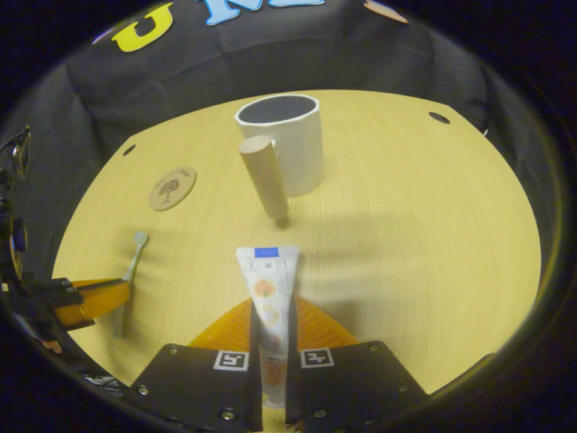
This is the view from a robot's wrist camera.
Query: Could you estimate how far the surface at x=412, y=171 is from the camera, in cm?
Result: About 19.8 cm.
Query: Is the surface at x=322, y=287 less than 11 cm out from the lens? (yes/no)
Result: no
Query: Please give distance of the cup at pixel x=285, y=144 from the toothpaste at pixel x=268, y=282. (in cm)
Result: Straight line: 12.2 cm.
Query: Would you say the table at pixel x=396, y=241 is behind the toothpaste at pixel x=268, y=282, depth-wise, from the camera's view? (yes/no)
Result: yes
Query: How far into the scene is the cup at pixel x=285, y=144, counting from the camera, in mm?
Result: Around 145 mm.
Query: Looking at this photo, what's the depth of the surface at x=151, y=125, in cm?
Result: The depth is 55.2 cm.
